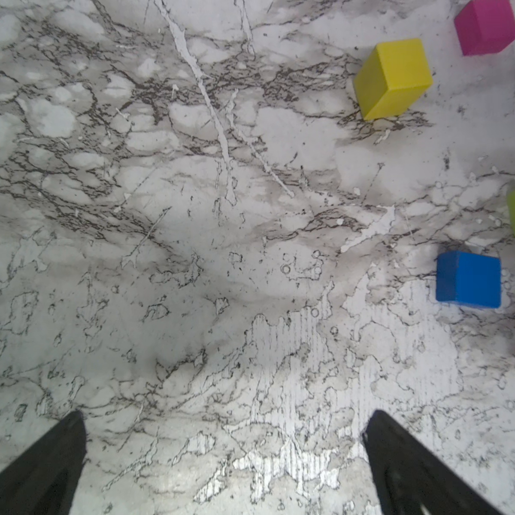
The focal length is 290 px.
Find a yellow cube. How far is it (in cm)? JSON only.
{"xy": [393, 79], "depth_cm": 17.4}
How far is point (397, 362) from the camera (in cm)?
18.1
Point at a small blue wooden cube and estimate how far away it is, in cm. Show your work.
Pixel: (468, 285)
Edge pixels: (467, 305), (470, 253)
Size in the image = sqrt((470 - 467)^2 + (305 - 253)^2) = 52 px
Real size: about 3.0 cm
Distance from the camera = focal length * real size / size in the image = 290 * 3.0 / 52 = 16.7 cm
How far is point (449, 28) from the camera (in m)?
0.218
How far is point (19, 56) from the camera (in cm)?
18.9
